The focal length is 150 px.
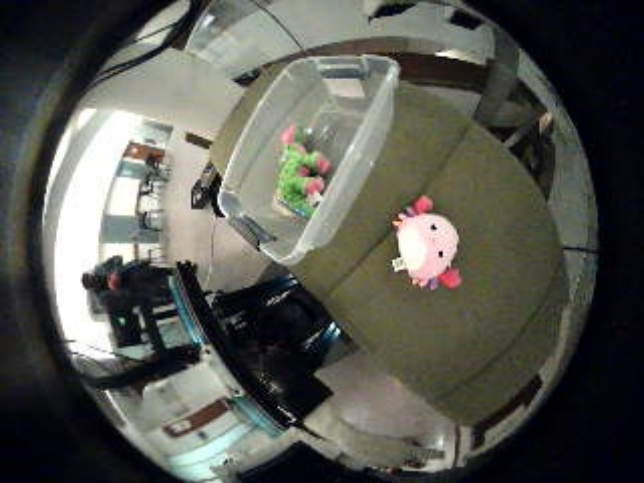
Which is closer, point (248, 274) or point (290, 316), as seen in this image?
point (290, 316)

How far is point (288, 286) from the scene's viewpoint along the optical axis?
52.4cm

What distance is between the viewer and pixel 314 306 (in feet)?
1.85

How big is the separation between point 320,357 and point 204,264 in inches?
78.38

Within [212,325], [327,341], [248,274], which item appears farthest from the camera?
[248,274]

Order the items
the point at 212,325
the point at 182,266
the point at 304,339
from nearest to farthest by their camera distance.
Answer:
the point at 212,325, the point at 182,266, the point at 304,339

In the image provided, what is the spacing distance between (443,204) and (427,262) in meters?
0.17

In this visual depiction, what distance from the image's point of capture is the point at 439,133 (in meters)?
0.28

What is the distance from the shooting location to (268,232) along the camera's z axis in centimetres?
33.0

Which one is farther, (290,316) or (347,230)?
(290,316)

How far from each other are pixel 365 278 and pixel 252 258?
1.10 meters

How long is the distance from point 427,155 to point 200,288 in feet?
2.25

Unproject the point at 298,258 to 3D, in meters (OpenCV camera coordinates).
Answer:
(-0.035, 0.036, 0.252)

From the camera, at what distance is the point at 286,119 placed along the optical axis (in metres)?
0.37

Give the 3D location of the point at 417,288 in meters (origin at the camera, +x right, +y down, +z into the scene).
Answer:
(0.239, 0.126, 0.320)

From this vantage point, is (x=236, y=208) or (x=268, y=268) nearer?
(x=236, y=208)

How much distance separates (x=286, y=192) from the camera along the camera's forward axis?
37.7cm

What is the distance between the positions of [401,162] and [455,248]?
24.7 centimetres

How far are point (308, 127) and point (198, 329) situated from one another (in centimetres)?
66.2

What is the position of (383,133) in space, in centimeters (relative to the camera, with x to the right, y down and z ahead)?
(15.0, -24.4, 29.8)

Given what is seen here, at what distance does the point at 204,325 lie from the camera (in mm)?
265

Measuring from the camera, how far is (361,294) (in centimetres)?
38.8

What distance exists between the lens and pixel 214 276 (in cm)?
153.8
